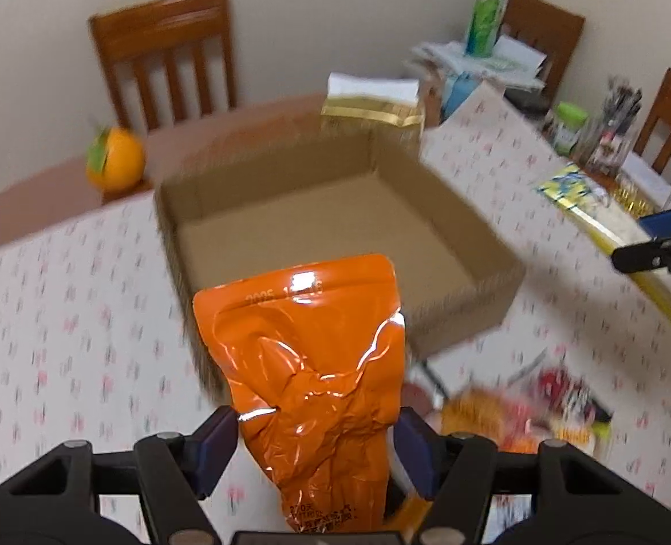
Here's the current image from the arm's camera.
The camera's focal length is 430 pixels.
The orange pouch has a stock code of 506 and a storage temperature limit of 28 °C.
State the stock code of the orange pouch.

The stock code of the orange pouch is 506.

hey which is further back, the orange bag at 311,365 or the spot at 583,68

That's the spot at 583,68.

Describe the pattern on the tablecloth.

Small scattered marks on white

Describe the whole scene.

A gripper holds a shiny, crinkled orange pouch in front of an open, empty cardboard box on a table with a patterned white cloth. An orange fruit with a green leaf sits to the left, while colourful packets, papers and other clutter lie to the right. Wooden chairs stand around the table.

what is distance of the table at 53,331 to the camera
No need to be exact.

35 cm, roughly.

